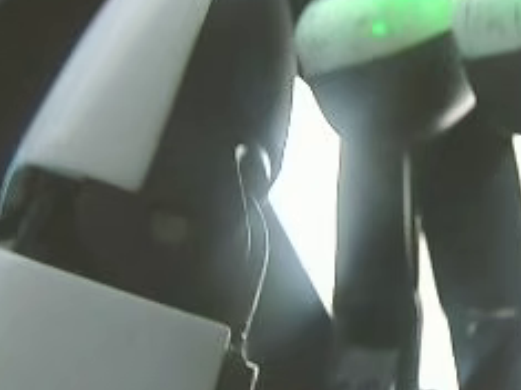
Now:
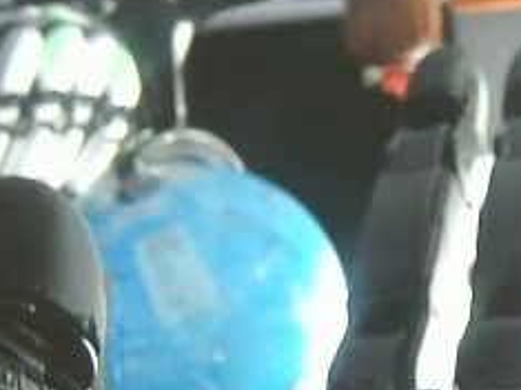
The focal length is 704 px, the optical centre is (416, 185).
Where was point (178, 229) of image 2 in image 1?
out of view
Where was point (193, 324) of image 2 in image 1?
out of view
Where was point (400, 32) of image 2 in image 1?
out of view
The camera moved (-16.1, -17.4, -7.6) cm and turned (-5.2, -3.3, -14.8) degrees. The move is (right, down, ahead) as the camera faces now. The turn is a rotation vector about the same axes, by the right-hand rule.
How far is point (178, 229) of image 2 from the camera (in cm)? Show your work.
Match in image 1: out of view, so can't triangulate
Estimated depth ~ 28.4 cm
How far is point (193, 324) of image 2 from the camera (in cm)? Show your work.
Match in image 1: out of view, so can't triangulate
Estimated depth ~ 27.2 cm
